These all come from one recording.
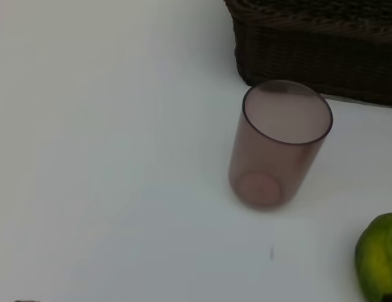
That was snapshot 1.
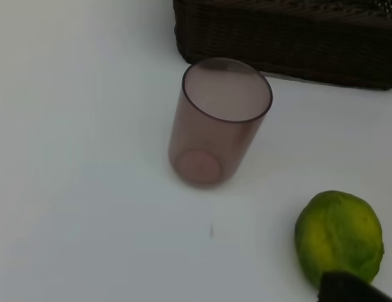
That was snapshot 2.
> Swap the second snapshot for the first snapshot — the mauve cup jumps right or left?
Right
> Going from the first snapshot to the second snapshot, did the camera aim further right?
Yes
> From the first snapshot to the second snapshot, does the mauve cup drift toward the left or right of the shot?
Left
